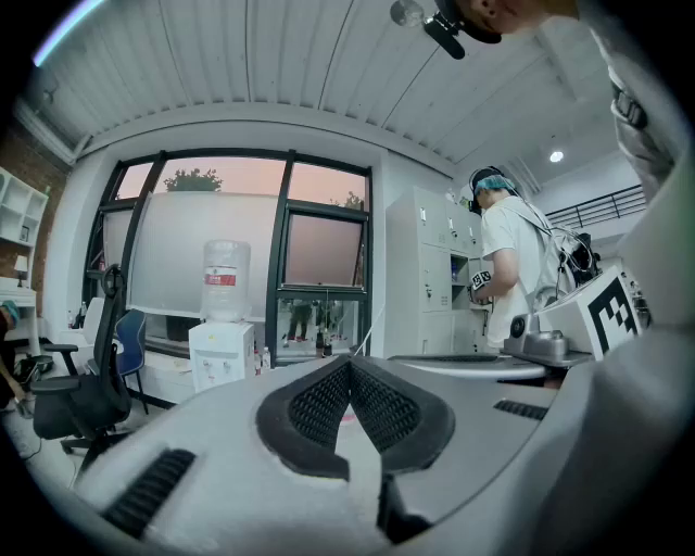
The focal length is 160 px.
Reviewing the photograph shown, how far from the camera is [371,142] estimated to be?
149.2 centimetres

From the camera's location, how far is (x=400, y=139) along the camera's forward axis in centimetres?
159.1

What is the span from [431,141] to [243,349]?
2732 millimetres

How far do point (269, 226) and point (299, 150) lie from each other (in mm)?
948

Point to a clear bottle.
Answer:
(220, 281)

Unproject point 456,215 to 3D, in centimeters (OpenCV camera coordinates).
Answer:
(91.2, -50.0, 116.8)

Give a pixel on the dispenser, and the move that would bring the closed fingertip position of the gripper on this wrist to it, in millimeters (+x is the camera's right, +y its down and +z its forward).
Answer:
[223,355], offset (-624, 347, 542)

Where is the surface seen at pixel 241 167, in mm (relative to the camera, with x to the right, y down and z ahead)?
(-1133, -1162, 1392)

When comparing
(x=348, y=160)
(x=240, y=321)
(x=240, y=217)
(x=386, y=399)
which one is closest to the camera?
(x=386, y=399)

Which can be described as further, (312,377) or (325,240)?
(325,240)

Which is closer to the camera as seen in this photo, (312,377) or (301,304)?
(312,377)

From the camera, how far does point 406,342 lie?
3.362ft

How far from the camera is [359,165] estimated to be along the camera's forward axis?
176.9cm

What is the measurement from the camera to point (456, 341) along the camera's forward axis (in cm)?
101.8

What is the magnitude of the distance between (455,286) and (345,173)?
167.9 cm

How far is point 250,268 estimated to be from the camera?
1348 millimetres

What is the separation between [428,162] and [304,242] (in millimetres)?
1857

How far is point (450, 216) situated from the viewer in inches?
44.76

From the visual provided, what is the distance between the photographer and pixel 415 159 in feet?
5.46
